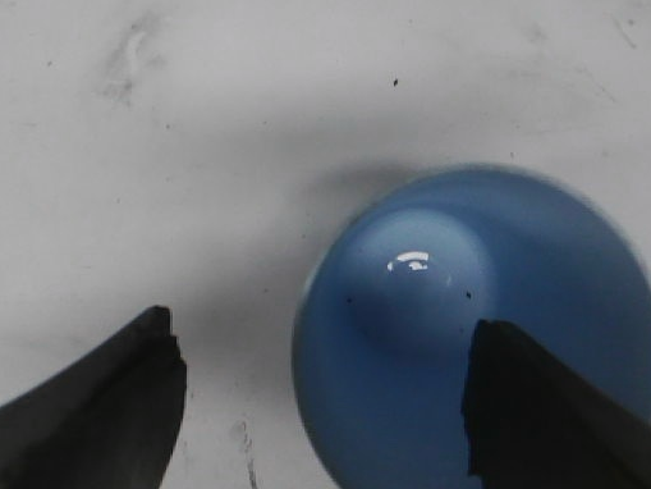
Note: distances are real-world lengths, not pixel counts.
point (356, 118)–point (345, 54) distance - 0.02 m
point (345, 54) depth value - 0.20 m
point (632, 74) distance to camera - 0.20 m
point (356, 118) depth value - 0.20 m
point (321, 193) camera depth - 0.20 m
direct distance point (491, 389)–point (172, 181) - 0.13 m
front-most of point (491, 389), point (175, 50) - point (491, 389)
